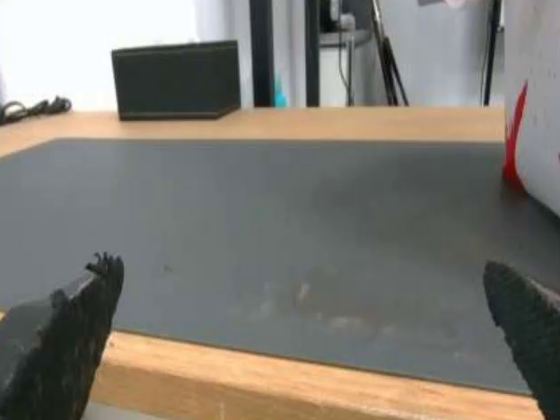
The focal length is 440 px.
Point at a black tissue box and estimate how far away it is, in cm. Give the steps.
Location: (166, 82)
Edges: (116, 86), (239, 78)
Apparent size = sqrt((239 - 116)^2 + (86 - 78)^2) = 123 px
True size ≈ 22.4 cm
Depth = focal length * true size / apparent size = 440 * 22.4 / 123 = 80.1 cm
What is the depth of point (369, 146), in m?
0.536
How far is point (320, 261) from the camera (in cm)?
29.6
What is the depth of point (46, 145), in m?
0.660
